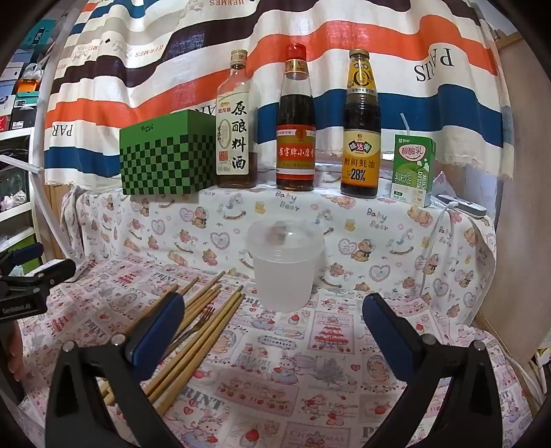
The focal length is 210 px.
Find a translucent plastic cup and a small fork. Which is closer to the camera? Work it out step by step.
Translucent plastic cup: pixel (286, 249), depth ~ 22.1 cm
Small fork: pixel (209, 310), depth ~ 26.1 cm
Comparison: 22.1 < 26.1
Answer: translucent plastic cup
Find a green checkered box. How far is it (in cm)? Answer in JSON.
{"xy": [167, 153], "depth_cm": 28.2}
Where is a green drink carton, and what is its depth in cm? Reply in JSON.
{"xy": [414, 151], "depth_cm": 25.0}
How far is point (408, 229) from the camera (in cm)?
26.5
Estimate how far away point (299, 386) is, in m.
0.159
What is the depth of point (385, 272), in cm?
29.7
